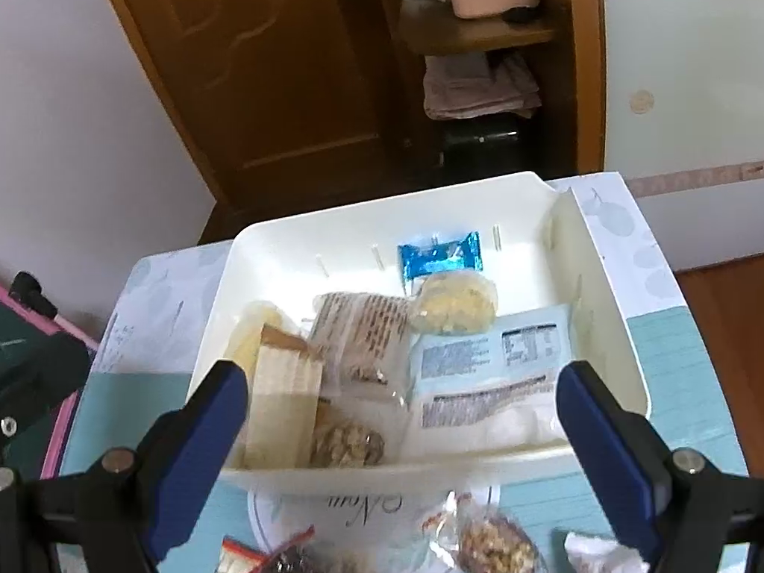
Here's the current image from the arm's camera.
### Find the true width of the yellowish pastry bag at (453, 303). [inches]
Approx. 2.6 in

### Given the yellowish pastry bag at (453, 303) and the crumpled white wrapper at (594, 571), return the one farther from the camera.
The yellowish pastry bag

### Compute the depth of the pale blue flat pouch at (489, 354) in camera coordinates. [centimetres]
Approx. 33.5 cm

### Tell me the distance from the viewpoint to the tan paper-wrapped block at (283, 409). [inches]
Approx. 12.5 in

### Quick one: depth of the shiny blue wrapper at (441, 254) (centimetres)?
Approx. 42.1 cm

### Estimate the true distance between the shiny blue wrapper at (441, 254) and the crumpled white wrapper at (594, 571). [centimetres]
Approx. 29.7 cm

